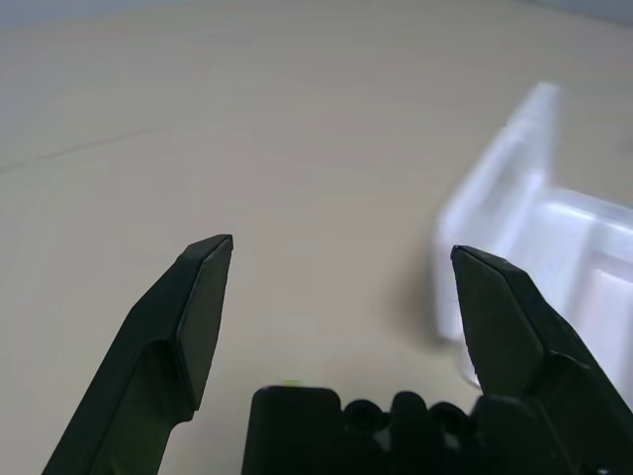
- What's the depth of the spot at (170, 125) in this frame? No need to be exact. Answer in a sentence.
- It's 18 in away.
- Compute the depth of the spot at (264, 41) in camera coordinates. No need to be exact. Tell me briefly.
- Somewhere near 26 in.
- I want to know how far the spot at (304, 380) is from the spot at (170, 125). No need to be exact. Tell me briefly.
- 14 in
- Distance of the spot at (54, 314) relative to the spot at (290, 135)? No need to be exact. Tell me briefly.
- Approximately 11 in.
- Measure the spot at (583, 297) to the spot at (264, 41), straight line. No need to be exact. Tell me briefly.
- approx 24 in
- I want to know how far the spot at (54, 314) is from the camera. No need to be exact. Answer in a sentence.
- Its depth is about 10 in.
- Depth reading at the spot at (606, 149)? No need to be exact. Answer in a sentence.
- It's roughly 14 in from the lens.
